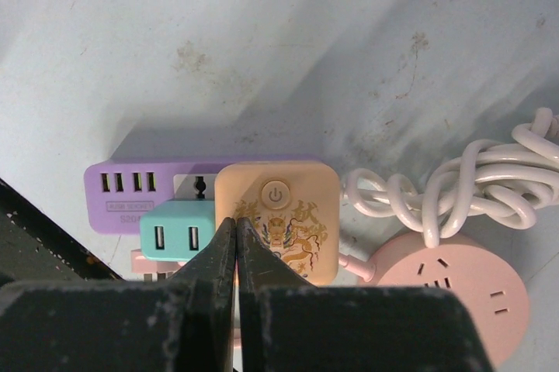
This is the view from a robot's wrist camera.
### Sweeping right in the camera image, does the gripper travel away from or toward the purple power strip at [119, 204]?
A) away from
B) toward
A

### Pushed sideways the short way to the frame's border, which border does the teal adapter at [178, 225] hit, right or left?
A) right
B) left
B

